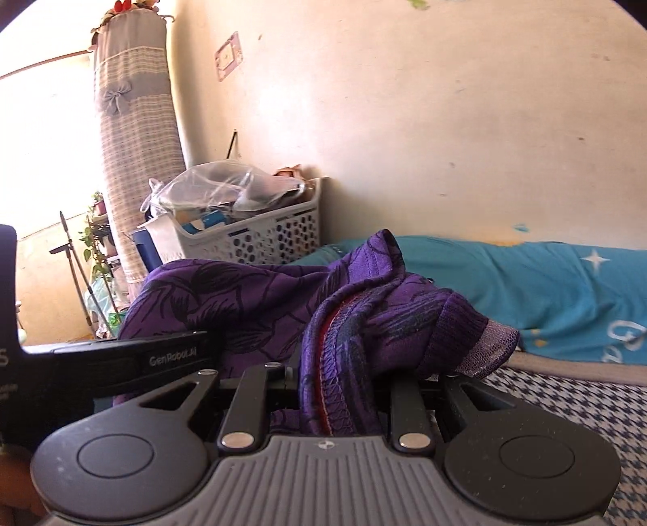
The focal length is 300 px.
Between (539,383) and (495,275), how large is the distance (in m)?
0.189

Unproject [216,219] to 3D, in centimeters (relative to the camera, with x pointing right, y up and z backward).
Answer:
(-21.0, 12.1, -54.9)

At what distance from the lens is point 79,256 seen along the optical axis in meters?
1.229

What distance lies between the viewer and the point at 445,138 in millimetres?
501

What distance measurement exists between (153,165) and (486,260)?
118.5cm

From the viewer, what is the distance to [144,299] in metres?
0.179

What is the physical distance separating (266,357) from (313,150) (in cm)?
67.0

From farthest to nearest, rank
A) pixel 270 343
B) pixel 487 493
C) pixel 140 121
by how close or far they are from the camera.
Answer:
pixel 140 121
pixel 270 343
pixel 487 493

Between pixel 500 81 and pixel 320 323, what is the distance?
21.96 inches

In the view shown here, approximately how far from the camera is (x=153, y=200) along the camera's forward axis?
0.533 metres

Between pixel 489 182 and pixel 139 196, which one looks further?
pixel 139 196

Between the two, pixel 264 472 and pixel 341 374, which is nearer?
pixel 264 472

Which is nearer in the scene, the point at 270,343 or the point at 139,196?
the point at 270,343

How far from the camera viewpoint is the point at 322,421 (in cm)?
7.9

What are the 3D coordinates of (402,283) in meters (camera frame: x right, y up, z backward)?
(0.029, -0.001, -0.112)

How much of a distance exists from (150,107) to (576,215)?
4.651 feet

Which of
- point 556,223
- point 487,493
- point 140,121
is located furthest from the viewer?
point 140,121

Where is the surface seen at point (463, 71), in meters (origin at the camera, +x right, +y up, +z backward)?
(0.257, 0.390, -0.416)

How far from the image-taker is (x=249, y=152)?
3.023 ft

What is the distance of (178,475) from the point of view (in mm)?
42

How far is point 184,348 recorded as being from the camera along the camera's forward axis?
16.7 cm

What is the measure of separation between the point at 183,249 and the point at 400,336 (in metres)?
0.511

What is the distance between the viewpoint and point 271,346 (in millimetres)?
198
